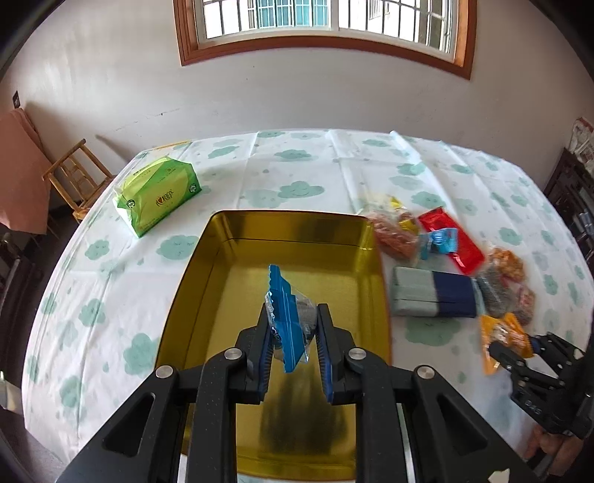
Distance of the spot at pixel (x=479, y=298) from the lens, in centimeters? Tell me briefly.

The spot at pixel (x=479, y=298) has a depth from the camera of 19.8 cm.

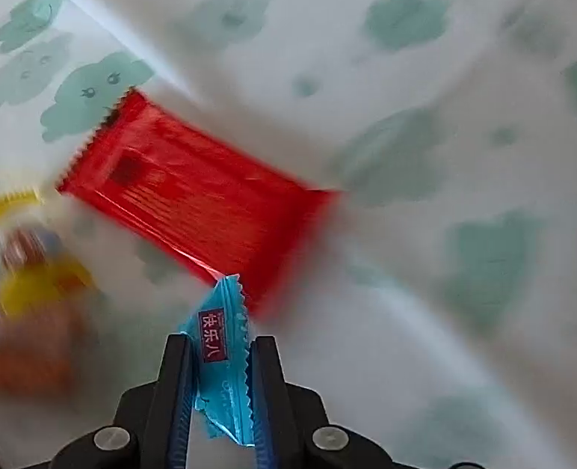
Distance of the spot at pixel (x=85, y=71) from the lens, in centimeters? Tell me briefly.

The spot at pixel (x=85, y=71) has a depth from the camera of 22.4 cm.

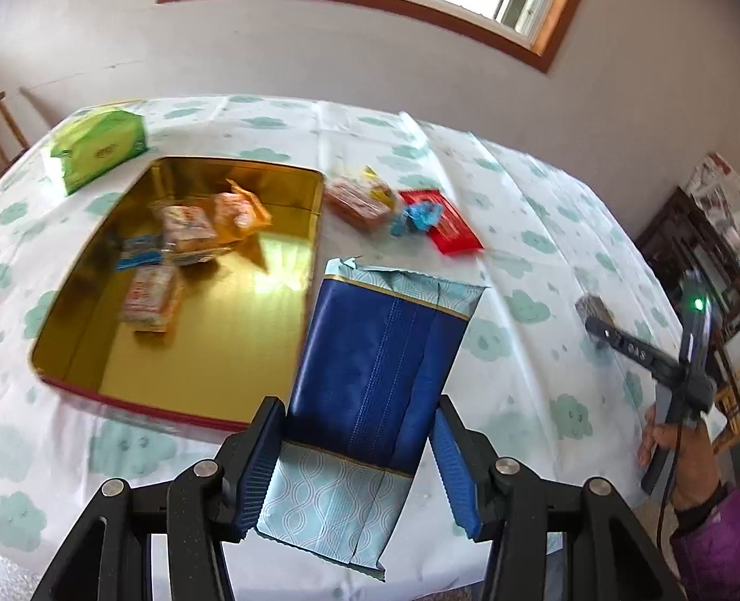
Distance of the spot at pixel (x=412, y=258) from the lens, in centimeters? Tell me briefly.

The spot at pixel (x=412, y=258) has a depth from the camera of 32.4 cm.

